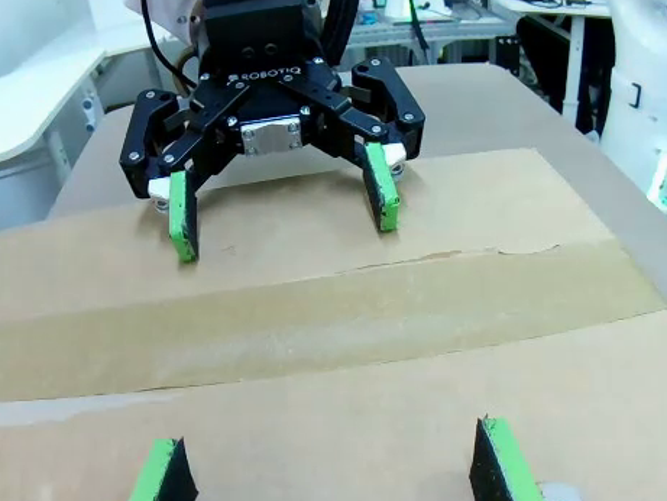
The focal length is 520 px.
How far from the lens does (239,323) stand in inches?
7.94

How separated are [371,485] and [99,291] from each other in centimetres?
15.1

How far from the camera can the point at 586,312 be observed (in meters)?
0.183

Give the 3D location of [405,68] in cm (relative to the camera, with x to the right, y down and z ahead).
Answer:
(11.0, -26.9, 74.7)

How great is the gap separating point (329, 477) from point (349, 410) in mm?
24

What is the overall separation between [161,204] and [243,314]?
73 millimetres

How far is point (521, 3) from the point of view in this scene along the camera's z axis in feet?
5.269

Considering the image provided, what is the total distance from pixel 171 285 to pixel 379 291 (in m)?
0.091

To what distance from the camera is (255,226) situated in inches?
9.96

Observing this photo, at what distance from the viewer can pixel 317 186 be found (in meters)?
0.279

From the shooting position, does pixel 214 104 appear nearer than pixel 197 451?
No

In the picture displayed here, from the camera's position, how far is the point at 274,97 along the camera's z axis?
10.57 inches

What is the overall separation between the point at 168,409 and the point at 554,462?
12.4cm

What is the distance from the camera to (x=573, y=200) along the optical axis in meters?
0.246

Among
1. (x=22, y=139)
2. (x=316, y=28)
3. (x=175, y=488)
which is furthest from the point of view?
(x=22, y=139)

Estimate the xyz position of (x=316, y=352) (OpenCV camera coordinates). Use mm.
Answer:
(-6, 37, 188)

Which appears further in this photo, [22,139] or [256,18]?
[22,139]

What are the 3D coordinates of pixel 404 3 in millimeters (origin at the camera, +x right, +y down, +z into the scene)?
(246, -818, 1608)

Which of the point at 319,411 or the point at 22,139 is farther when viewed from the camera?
the point at 22,139

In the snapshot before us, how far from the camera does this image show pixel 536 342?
181mm

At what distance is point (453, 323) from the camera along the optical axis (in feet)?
0.636

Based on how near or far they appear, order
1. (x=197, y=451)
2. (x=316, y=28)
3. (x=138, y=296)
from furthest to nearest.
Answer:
(x=316, y=28) → (x=138, y=296) → (x=197, y=451)

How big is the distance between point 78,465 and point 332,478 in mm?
79
